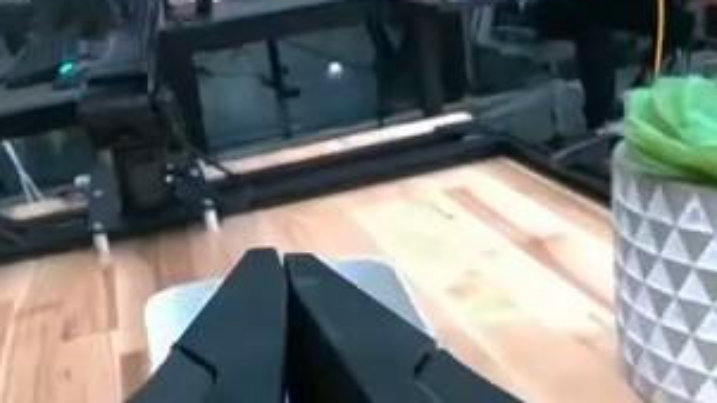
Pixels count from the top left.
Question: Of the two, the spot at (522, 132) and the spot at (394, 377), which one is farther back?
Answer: the spot at (522, 132)

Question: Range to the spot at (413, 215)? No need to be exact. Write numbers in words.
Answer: twenty-nine inches

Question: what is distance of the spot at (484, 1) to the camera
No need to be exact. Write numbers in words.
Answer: one hundred one inches

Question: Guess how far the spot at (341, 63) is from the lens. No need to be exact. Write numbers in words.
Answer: one hundred thirty-five inches

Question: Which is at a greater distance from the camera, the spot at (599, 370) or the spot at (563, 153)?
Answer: the spot at (563, 153)

